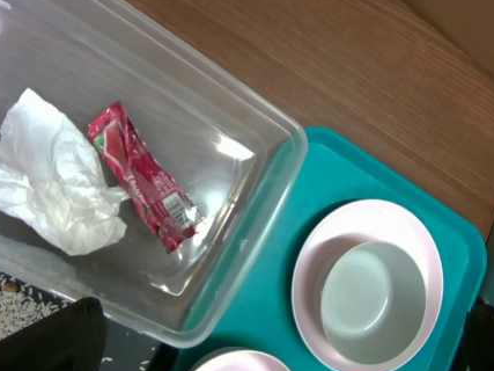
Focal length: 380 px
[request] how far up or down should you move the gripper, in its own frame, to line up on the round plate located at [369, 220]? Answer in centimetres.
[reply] 14.5 centimetres down
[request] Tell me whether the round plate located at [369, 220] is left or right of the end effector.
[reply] right
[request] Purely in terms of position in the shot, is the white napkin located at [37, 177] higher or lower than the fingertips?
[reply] higher
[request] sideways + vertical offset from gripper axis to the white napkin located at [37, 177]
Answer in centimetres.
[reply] 19.1 centimetres to the left and 4.8 centimetres down
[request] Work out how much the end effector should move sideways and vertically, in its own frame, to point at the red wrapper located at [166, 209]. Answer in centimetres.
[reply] 10.4 centimetres to the left and 8.7 centimetres down
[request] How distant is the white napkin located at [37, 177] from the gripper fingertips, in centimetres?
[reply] 27.2 centimetres
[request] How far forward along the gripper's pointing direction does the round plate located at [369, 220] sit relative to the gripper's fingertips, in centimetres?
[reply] 28.6 centimetres
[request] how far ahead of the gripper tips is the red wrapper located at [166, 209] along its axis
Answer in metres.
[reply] 0.208 metres
